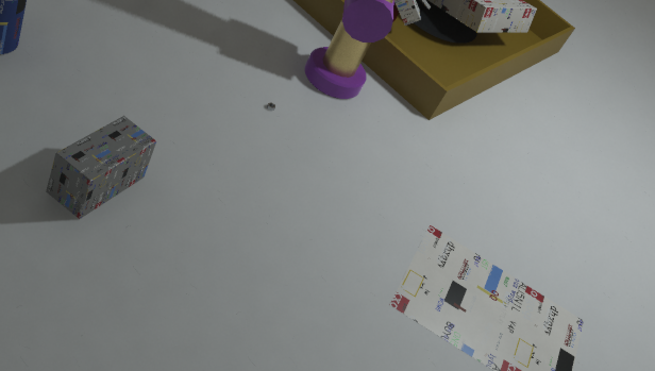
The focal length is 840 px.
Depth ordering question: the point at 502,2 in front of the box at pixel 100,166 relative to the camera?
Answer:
no
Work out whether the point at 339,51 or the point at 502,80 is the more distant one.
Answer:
the point at 502,80
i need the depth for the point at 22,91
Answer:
1.24 m
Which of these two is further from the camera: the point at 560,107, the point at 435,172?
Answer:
the point at 560,107
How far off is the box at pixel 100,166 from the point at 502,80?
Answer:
1.00 m
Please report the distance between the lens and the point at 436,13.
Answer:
1.90 m
